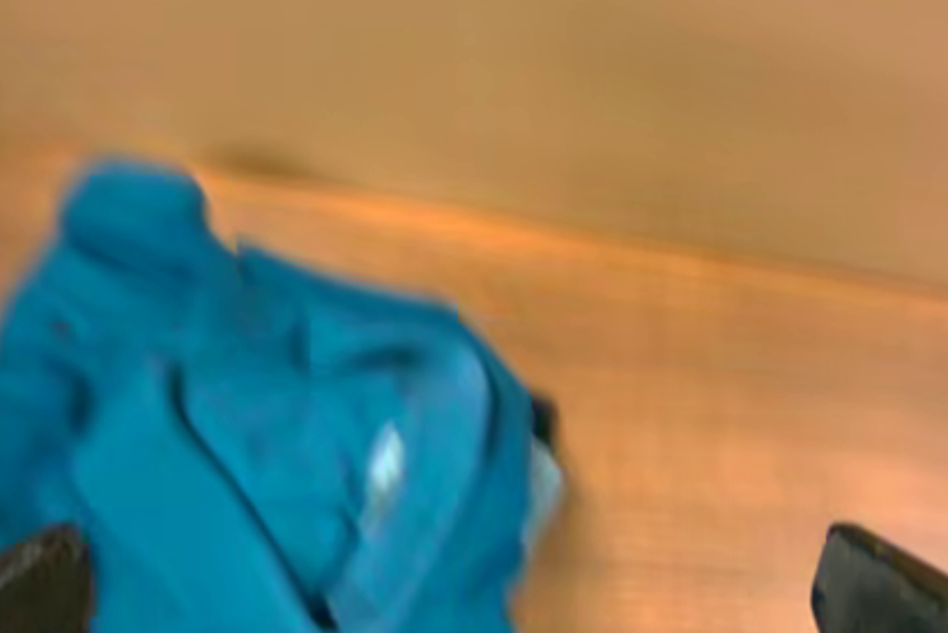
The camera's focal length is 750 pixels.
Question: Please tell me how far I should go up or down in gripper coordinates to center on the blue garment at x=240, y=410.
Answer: 118 millimeters down

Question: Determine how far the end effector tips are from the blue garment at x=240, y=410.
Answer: approximately 254 millimeters

